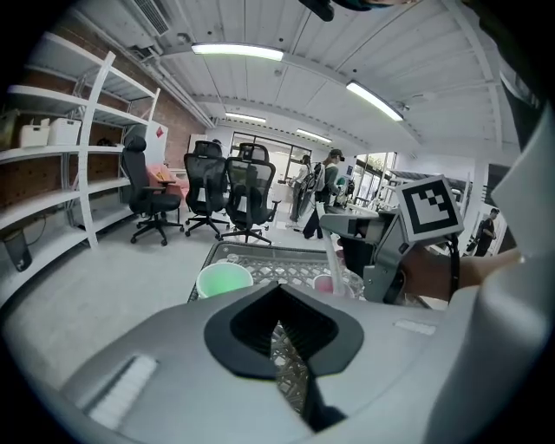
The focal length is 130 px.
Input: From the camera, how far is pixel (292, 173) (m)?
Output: Around 5.00 m.
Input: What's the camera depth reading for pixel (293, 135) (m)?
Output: Pixel (293, 135) sits about 4.60 m away.
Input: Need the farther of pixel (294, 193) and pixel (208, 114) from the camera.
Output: Pixel (208, 114) is the farther one.
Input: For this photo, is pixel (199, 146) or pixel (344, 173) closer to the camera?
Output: Pixel (199, 146), I think.
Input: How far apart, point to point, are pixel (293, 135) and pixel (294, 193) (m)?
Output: Best guess: 3.12 m.
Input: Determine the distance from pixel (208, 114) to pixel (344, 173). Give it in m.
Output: They're about 5.94 m apart.
